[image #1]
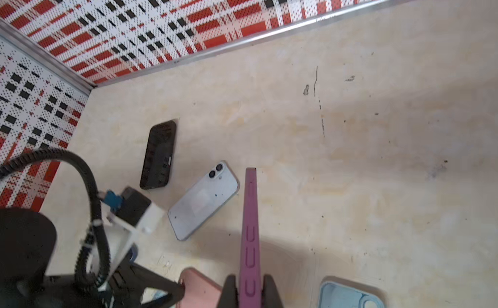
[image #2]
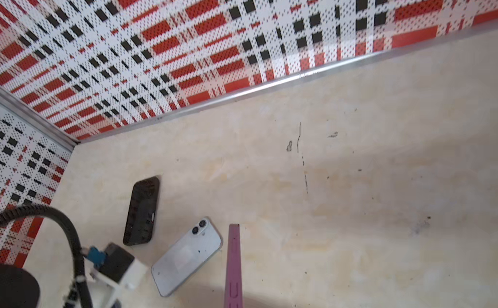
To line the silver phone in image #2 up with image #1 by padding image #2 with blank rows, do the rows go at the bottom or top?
bottom

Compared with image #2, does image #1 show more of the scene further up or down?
down

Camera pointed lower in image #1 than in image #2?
yes

